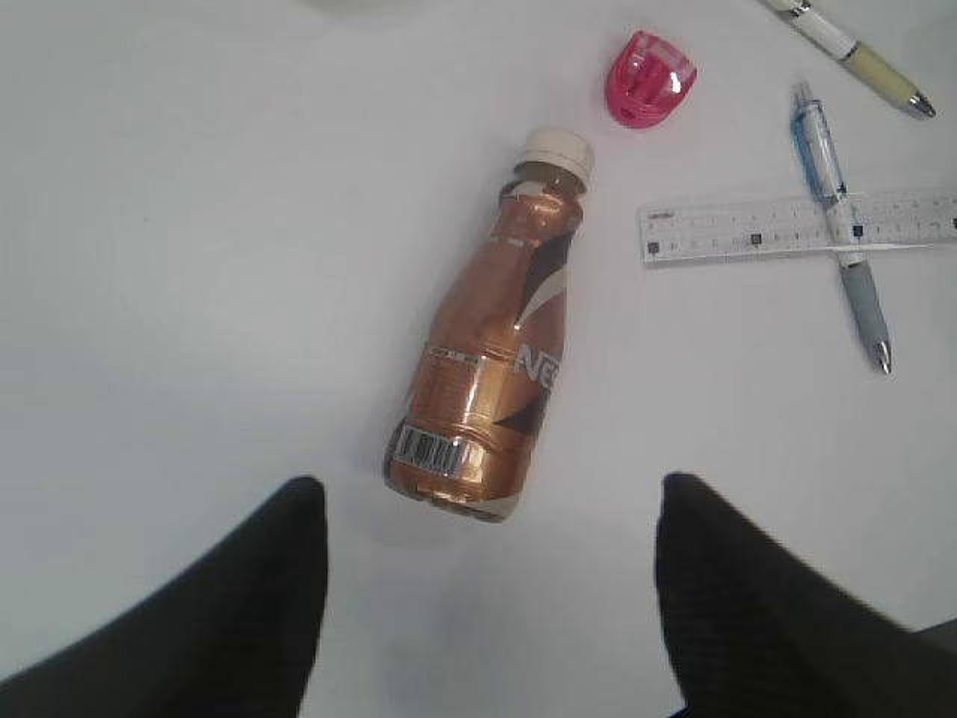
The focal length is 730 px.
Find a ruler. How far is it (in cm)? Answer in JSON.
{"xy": [894, 220], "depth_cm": 36.0}
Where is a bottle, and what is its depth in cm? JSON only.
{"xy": [464, 442], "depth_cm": 27.7}
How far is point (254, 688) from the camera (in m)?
0.088
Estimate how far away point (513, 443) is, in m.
0.284
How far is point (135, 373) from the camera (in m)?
0.320
